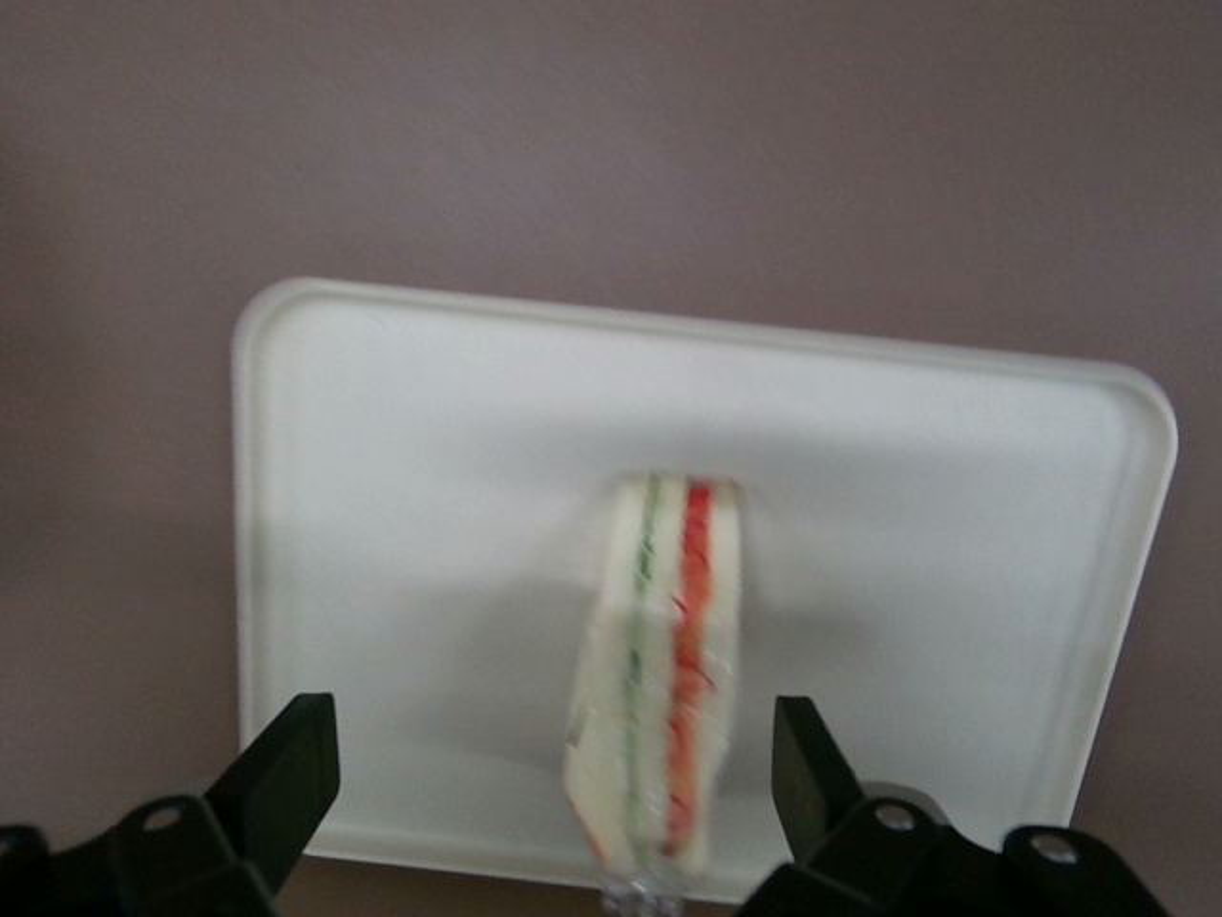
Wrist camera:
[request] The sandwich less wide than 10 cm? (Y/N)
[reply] Y
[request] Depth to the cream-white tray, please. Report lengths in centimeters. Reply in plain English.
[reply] The cream-white tray sits about 31.9 cm away.
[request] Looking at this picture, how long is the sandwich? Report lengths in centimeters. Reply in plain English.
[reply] Estimated 15.0 cm.
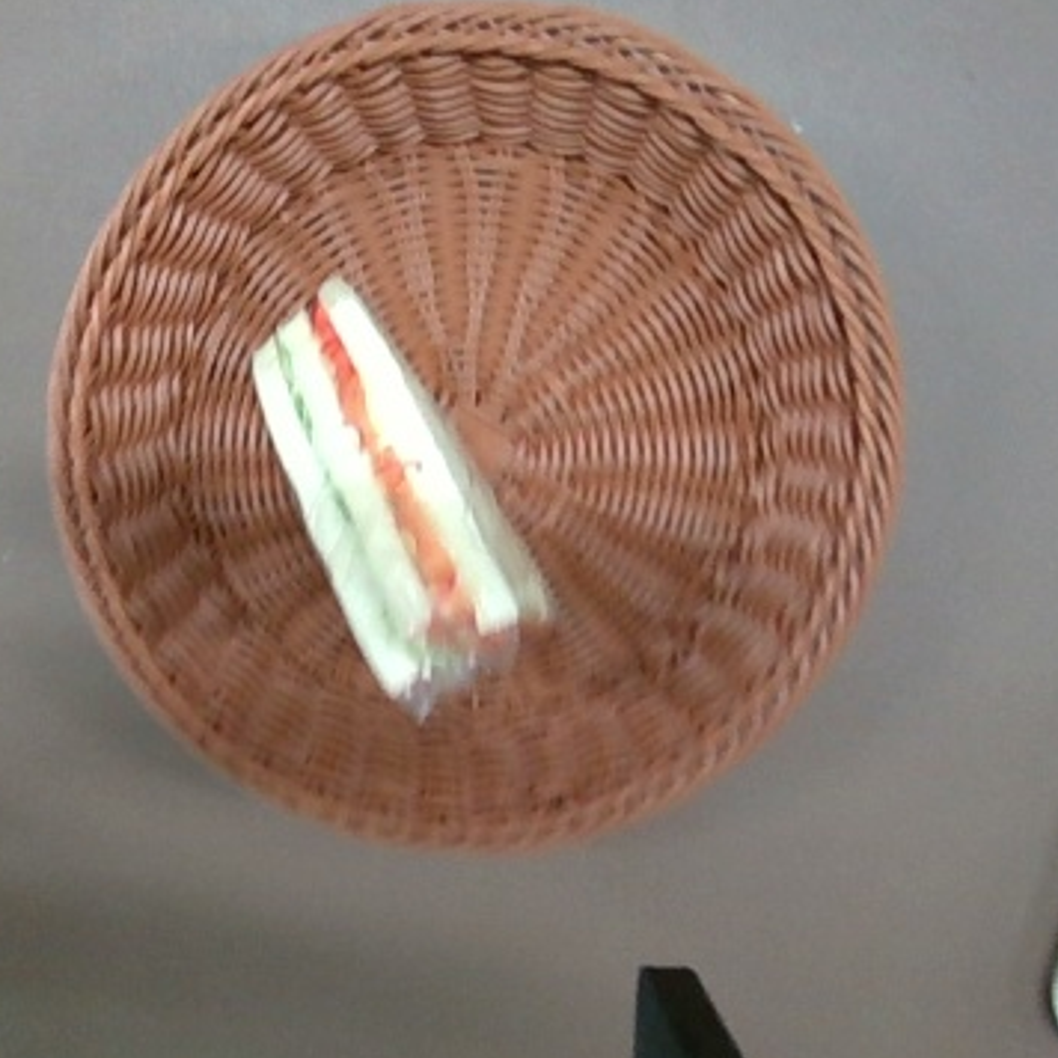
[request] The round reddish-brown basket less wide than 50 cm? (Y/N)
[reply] Y
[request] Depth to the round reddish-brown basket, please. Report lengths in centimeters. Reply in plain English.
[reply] The round reddish-brown basket sits about 41.8 cm away.
